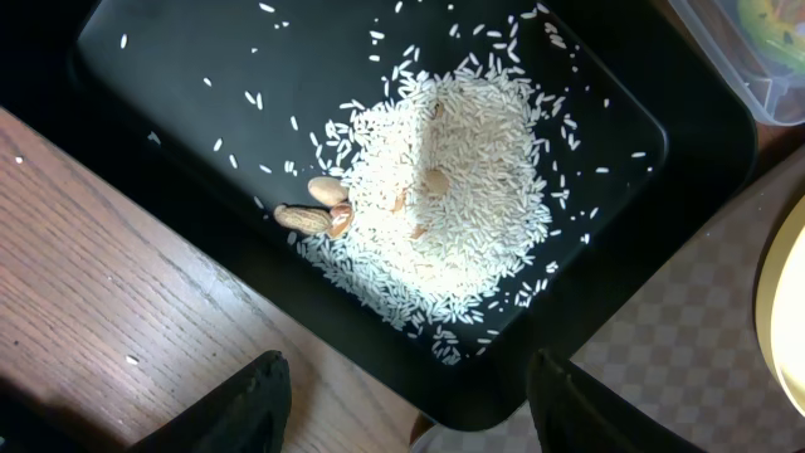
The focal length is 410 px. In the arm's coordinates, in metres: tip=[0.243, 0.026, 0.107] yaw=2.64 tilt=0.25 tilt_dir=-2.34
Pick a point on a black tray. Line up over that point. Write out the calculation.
Black tray: at (677, 115)
Going straight down, the gripper lands at: (388, 246)
Gap right in the picture ≈ 0.134 m
Gap up in the picture ≈ 0.065 m
Picture right, in the arm's axes = (cos(yaw), sin(yaw)) = (cos(2.64), sin(2.64)) = (-0.877, 0.481)
Picture up, in the arm's axes = (-sin(yaw), cos(yaw)) = (-0.481, -0.877)
Move = gap right × picture right + gap up × picture up = 0.134 × (-0.877, 0.481) + 0.065 × (-0.481, -0.877) = (-0.149, 0.007) m
Goal = tip + move = (0.243, 0.026) + (-0.149, 0.007) = (0.094, 0.033) m
Distance to move = √((-0.149)² + 0.007²) = 0.149 m
Already lined up (within 0.02 m)? 0.149 ≥ 0.02, so no
